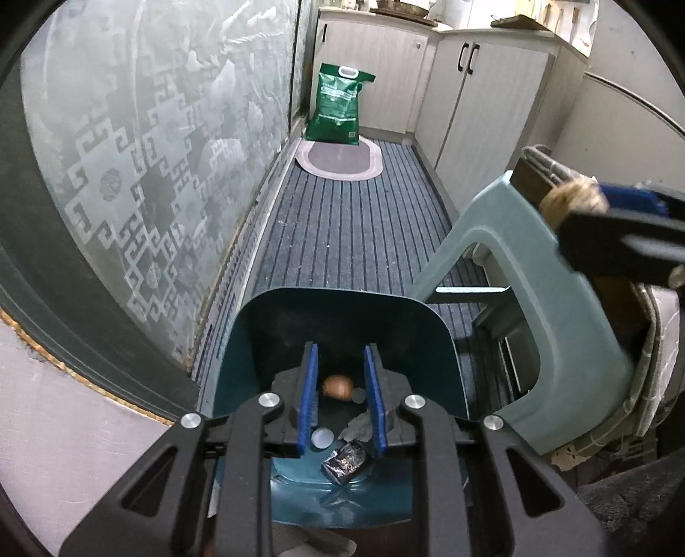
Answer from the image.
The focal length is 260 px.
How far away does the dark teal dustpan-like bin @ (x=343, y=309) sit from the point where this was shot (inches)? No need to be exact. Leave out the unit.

12

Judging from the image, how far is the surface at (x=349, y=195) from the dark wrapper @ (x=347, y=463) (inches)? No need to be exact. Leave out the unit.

32

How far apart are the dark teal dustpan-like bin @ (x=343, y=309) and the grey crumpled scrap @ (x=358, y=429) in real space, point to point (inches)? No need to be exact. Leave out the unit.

10

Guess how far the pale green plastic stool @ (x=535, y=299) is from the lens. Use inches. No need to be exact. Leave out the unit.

7

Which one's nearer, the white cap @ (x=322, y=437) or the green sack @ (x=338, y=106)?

white cap

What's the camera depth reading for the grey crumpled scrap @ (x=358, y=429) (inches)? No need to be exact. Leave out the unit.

16

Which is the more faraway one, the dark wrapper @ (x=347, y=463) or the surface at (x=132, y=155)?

dark wrapper @ (x=347, y=463)

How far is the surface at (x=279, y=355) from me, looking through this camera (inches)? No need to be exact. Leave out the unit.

14

